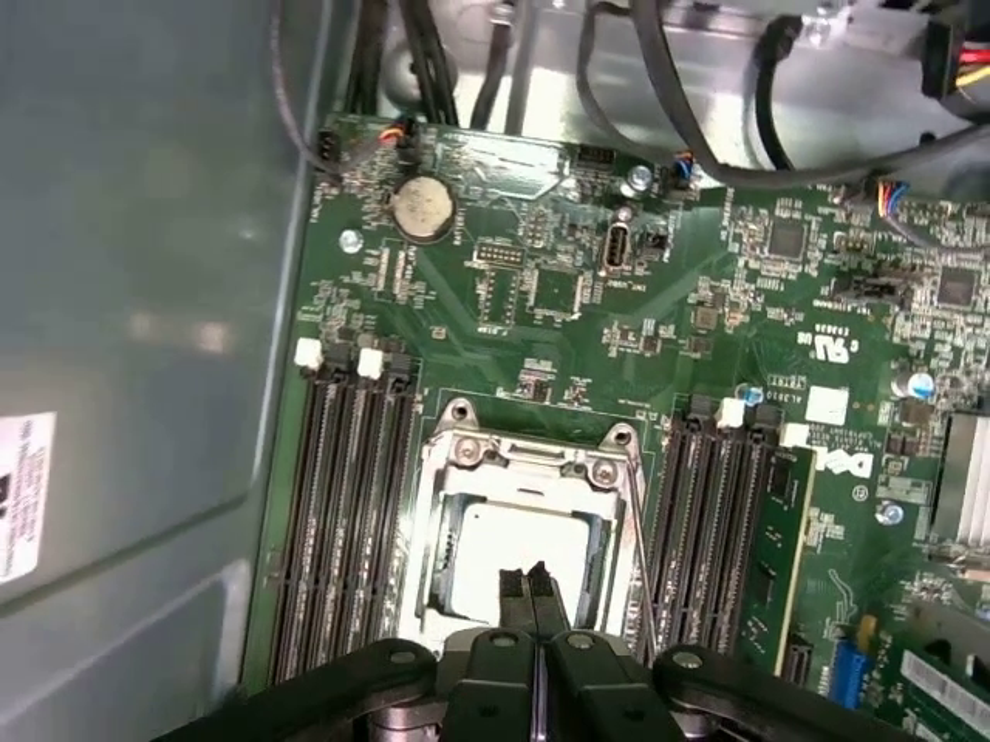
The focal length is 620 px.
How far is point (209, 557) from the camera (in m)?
0.183
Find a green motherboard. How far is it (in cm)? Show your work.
Location: (789, 356)
Edge pixels: (282, 405), (948, 451)
Size in pixels = √((948 - 282)² + (451 - 405)²) = 668 px
Actual size ≈ 22.7 cm
Depth = focal length · actual size / size in pixels = 620 · 22.7 / 668 = 21.1 cm
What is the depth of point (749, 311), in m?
0.206
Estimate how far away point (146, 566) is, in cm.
15.0
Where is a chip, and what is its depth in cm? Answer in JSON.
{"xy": [956, 285], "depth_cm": 20.2}
